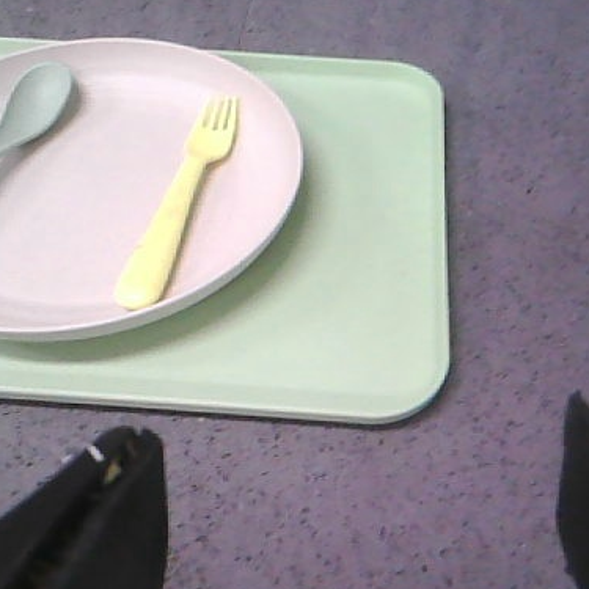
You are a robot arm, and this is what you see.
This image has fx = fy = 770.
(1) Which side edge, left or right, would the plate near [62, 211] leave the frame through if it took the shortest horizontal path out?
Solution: Left
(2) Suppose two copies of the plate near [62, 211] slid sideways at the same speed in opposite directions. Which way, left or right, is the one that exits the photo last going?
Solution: Right
